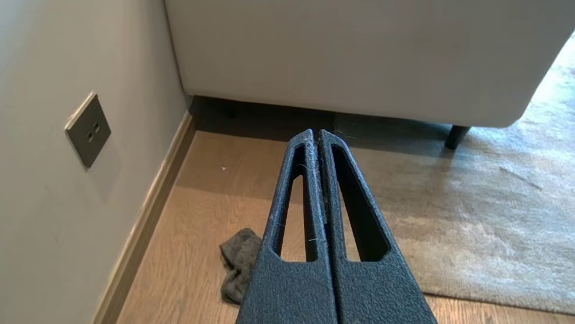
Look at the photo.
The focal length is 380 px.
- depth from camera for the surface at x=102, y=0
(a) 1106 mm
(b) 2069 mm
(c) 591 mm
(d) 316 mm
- (c) 591 mm
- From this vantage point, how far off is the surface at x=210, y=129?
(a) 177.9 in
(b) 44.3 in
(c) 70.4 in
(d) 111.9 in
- (b) 44.3 in
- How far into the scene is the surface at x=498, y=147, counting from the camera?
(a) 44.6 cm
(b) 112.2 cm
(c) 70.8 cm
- (b) 112.2 cm
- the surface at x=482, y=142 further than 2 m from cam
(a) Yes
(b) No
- (b) No
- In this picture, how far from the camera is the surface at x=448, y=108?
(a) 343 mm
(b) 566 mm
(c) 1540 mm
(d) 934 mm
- (d) 934 mm
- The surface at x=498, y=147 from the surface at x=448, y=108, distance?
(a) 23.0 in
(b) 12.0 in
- (b) 12.0 in
